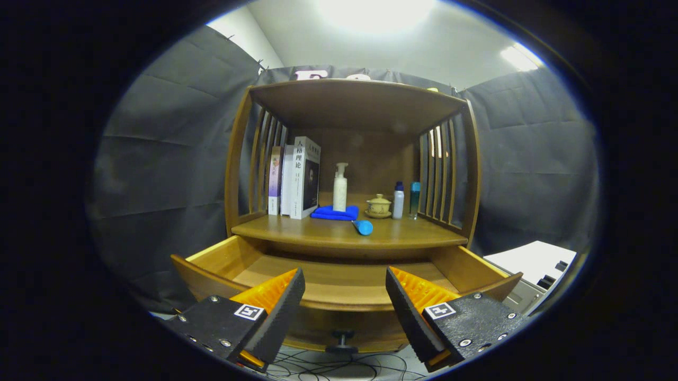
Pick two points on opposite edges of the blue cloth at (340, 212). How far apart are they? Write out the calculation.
Real size ≈ 13.4 cm
Edge pixels: (313, 212), (358, 213)
Size in the image = √((358 - 313)² + (213 - 212)²) = 45 px
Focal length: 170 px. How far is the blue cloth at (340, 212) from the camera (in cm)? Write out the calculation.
Depth = focal length · real size / size in the image = 170 · 13.4 / 45 = 50.6 cm
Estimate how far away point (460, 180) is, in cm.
111.2
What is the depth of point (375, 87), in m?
0.32
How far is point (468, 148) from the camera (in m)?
0.31
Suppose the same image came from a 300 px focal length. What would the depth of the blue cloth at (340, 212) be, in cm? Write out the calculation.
Depth = focal length · real size / size in the image = 300 · 13.4 / 45 = 89.3 cm
